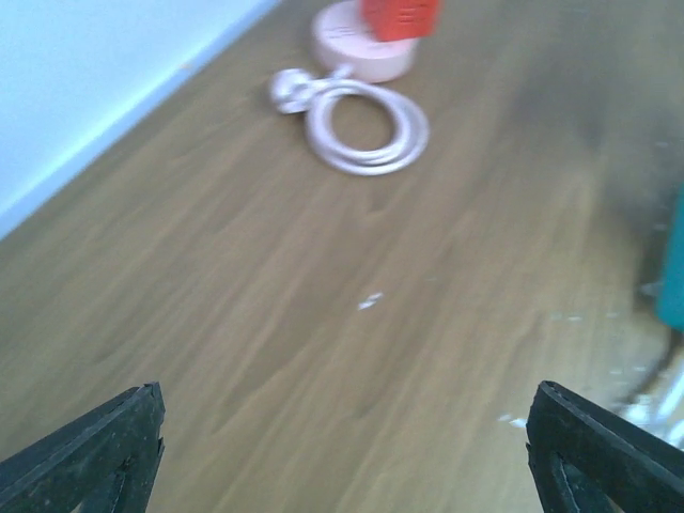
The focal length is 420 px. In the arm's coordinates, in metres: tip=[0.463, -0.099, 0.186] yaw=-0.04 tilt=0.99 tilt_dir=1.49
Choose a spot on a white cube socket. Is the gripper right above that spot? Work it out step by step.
White cube socket: pixel (343, 37)
Where the gripper would land: (331, 472)
Offset right in the image ≈ 0.012 m
Offset up in the image ≈ 0.373 m
Image right, in the arm's axes = (cos(yaw), sin(yaw)) = (cos(-0.04), sin(-0.04)) = (0.999, -0.040)
Image up, in the arm's axes = (-sin(yaw), cos(yaw)) = (0.040, 0.999)
Move = offset right * image right + offset up * image up = 0.012 * (0.999, -0.040) + 0.373 * (0.040, 0.999) = (0.027, 0.372) m
Target = tip + move = (0.463, -0.099) + (0.027, 0.372) = (0.490, 0.273) m
Distance to move = sqrt(0.027^2 + 0.372^2) = 0.373 m
Lined up (within 0.02 m)? 0.373 >= 0.02, so no
